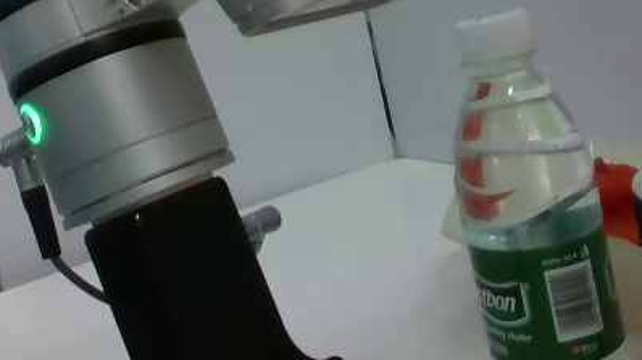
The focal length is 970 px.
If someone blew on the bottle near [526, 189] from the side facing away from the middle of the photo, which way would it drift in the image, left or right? left
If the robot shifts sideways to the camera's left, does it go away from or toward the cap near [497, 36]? away from
